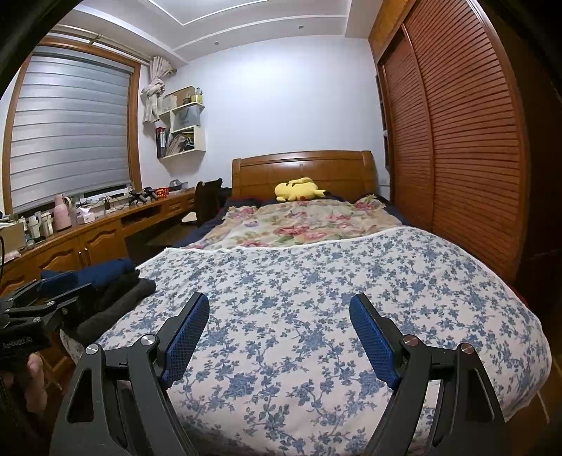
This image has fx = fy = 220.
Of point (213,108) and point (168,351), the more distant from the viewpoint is point (213,108).
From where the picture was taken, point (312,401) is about 0.9 feet away.
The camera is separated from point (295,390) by 1.0 feet.
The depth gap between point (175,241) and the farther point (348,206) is 0.8 feet.
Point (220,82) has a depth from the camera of 6.2 feet.
